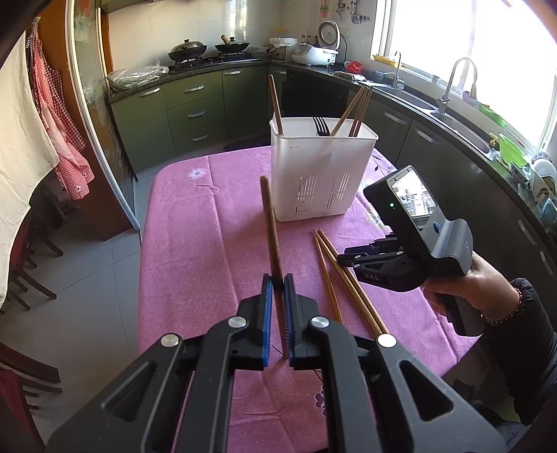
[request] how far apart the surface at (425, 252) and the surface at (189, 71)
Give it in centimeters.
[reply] It comes to 171.9 centimeters.
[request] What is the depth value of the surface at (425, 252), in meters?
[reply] 0.154 meters, roughly.
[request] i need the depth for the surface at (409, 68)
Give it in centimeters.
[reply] That's 102.2 centimeters.
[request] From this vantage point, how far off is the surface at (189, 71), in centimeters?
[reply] Around 116.2 centimeters.
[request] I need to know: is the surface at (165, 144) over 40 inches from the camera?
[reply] Yes
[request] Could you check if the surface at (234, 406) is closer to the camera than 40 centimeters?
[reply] Yes
